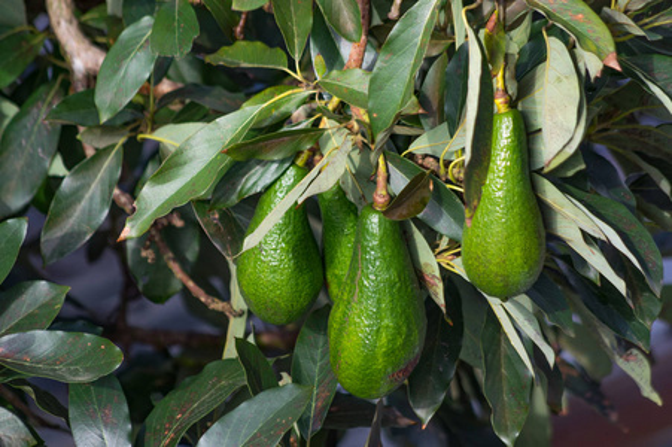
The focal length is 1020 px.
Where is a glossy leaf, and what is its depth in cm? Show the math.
Location: (477, 122)
Opposite edges: (465, 12), (468, 224)
Size in pixels = sqrt((468 - 465)^2 + (224 - 12)^2) = 212 px
Actual size: about 14.1 cm
Distance = focal length * actual size / size in pixels = 1020 * 14.1 / 212 = 67.8 cm
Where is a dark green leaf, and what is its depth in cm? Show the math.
Location: (315, 370)
Opposite edges: (309, 438), (316, 310)
Size in pixels = sqrt((316 - 309)^2 + (438 - 310)^2) = 128 px
Actual size: about 12.0 cm
Distance = focal length * actual size / size in pixels = 1020 * 12.0 / 128 = 95.6 cm
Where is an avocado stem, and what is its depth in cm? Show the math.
Location: (382, 185)
Opposite edges: (380, 210), (382, 154)
Size in pixels = sqrt((382 - 380)^2 + (210 - 154)^2) = 56 px
Actual size: about 4.3 cm
Distance = focal length * actual size / size in pixels = 1020 * 4.3 / 56 = 78.3 cm
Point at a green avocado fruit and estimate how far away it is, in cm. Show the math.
Location: (377, 312)
Opposite edges: (371, 398), (382, 213)
Size in pixels = sqrt((382 - 371)^2 + (398 - 213)^2) = 185 px
Actual size: about 14.3 cm
Distance = focal length * actual size / size in pixels = 1020 * 14.3 / 185 = 78.8 cm
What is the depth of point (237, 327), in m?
1.035
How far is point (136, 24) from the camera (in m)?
0.964
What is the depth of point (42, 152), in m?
1.087
